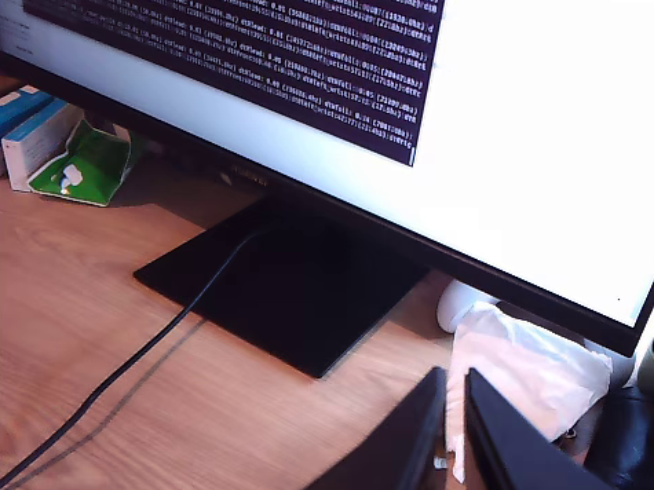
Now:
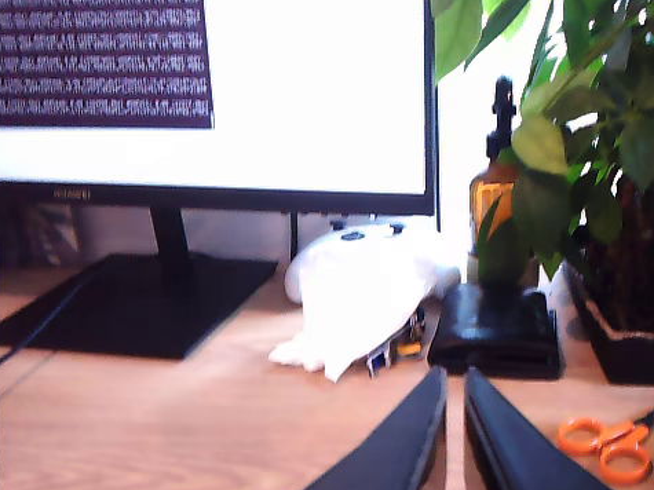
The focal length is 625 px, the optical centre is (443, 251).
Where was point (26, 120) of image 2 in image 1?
[220, 82]
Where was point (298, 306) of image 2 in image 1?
[446, 335]
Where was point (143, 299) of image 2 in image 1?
[297, 270]
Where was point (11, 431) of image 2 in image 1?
[140, 426]
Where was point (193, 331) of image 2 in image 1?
[334, 339]
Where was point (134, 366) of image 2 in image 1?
[269, 370]
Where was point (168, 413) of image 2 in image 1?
[287, 460]
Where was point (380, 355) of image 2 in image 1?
hidden
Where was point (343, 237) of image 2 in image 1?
hidden
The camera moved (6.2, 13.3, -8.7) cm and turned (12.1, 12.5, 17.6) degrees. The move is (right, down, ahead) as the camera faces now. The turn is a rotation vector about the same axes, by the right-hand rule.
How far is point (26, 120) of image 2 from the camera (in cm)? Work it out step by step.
In image 1: (220, 82)
Lens distortion: small
Corrected for the turn = (220, 82) rotated by (-12.1, -12.5, -17.6) degrees = (34, 308)
Parallax in y = 308 - 120 = 188 px
Pixels from centre = 308 - 251 = 57 px
Depth = (focal length × move down - pixels from centre × move ahead) / parallax = (625 × 13.3 - 57 × (-8.7)) / 188 = (8312.5 - (-495.9)) / 188 = 8808.4 / 188 = 46.9 cm
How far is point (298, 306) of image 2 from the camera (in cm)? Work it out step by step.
In image 1: (446, 335)
Lens distortion: small
Corrected for the turn = (446, 335) rotated by (-12.1, -12.5, -17.6) degrees = (355, 493)
Parallax in y = 493 - 306 = 187 px
Pixels from centre = 493 - 251 = 242 px
Depth = (focal length × move down - pixels from centre × move ahead) / parallax = (625 × 13.3 - 242 × (-8.7)) / 187 = (8312.5 - (-2105.4)) / 187 = 10417.9 / 187 = 55.7 cm
